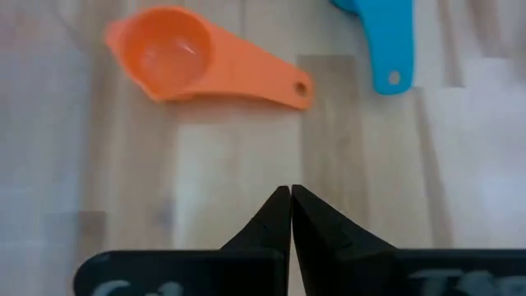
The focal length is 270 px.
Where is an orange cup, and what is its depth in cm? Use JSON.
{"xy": [186, 60], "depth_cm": 19.0}
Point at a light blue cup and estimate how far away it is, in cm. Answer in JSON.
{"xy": [386, 15], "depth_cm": 17.8}
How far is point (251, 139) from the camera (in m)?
0.187
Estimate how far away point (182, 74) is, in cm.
18.9
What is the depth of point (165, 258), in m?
0.035
